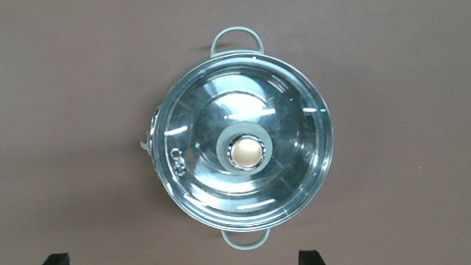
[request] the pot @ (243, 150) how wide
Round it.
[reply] about 10 inches
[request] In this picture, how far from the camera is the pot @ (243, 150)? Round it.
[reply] about 18 inches
